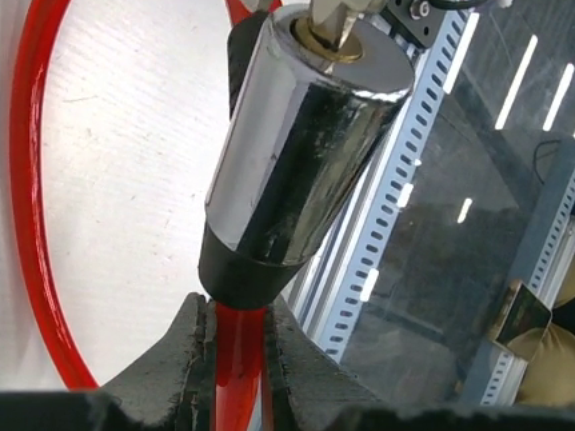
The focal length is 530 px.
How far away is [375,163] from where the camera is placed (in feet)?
1.30

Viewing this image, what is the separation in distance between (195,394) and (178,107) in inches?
8.32

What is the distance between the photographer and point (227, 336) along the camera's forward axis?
11.8cm

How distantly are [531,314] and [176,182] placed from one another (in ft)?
1.82

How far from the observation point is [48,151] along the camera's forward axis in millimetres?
226

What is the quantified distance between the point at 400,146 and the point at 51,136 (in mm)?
268

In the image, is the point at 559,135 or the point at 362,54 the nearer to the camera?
the point at 362,54

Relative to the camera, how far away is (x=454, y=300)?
0.54 m

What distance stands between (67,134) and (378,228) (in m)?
0.26

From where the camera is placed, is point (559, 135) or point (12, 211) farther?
point (559, 135)

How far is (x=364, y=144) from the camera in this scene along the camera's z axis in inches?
3.21

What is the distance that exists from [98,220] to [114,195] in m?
0.01

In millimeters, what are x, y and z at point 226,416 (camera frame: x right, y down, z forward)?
(-15, 49, 124)

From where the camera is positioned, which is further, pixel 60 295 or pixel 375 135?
pixel 60 295

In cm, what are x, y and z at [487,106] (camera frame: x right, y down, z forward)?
(17.8, -9.8, 48.9)

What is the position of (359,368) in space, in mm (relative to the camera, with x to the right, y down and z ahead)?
(62, 132, 452)

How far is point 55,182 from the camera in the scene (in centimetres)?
23.0

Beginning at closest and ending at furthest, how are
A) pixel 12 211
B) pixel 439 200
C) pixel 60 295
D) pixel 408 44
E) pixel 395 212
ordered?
pixel 12 211 → pixel 60 295 → pixel 408 44 → pixel 395 212 → pixel 439 200

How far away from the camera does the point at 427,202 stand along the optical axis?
0.46m

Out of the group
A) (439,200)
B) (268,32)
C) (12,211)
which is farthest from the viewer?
(439,200)

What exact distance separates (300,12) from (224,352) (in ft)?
0.25

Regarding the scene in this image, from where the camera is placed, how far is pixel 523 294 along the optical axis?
63.0cm

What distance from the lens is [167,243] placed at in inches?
11.06
